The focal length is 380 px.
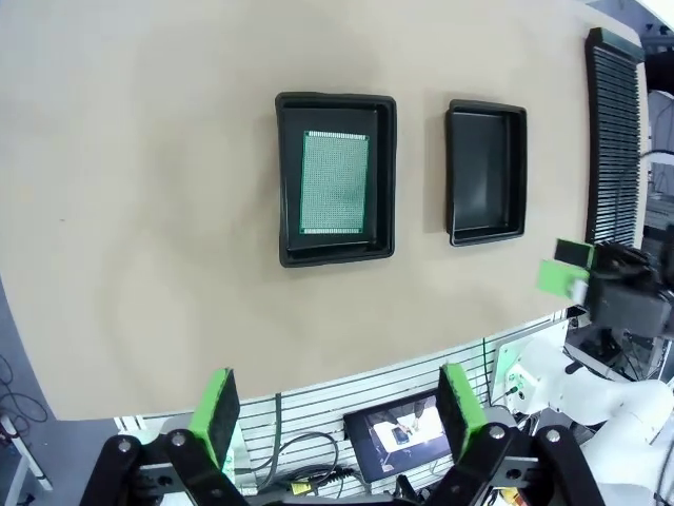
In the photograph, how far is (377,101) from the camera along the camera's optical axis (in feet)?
1.32

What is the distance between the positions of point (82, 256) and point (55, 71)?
0.721ft

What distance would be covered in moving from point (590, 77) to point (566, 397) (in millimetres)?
647

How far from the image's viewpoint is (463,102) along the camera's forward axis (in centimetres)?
43.3

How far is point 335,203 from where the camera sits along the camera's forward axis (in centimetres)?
44.8

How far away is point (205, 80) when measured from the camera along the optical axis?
36.5 centimetres

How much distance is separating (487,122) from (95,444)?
6.253 feet

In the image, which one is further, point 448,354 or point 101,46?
point 448,354

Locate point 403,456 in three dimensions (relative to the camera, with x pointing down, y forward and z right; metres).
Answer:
(0.392, 0.667, 0.131)

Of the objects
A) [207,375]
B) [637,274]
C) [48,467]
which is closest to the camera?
[637,274]

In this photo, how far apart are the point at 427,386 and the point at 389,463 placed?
18.7 centimetres

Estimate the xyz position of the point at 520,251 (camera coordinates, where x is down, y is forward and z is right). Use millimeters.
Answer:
(-9, 567, 298)

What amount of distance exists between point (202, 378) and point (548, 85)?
67.6 centimetres

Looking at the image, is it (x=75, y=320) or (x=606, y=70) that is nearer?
(x=75, y=320)

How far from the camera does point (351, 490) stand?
787mm

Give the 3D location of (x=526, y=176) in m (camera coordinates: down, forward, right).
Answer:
(-0.117, 0.496, 0.274)

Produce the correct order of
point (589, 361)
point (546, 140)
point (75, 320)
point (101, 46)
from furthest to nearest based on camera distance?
point (589, 361), point (546, 140), point (75, 320), point (101, 46)

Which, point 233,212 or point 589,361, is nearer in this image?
point 233,212

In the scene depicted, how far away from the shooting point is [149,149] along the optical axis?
1.201 ft

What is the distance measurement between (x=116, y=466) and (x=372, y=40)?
1.536 feet

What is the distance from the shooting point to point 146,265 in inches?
15.70

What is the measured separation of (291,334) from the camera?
1.571 feet

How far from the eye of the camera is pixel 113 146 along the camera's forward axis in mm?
352
